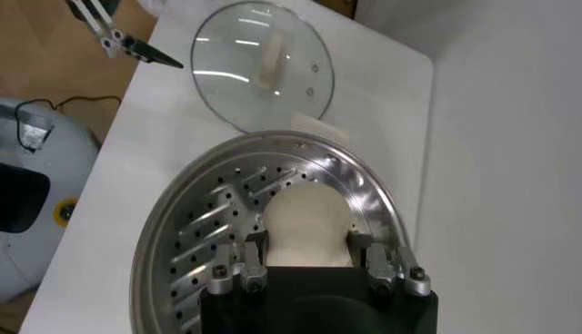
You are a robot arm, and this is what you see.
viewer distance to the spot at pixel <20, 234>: 801 mm
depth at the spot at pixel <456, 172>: 557 mm
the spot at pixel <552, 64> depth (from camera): 440 mm
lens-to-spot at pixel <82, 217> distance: 437 mm
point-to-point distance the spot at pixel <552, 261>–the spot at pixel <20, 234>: 1149 mm
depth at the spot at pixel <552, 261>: 366 mm
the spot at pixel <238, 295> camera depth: 145 mm
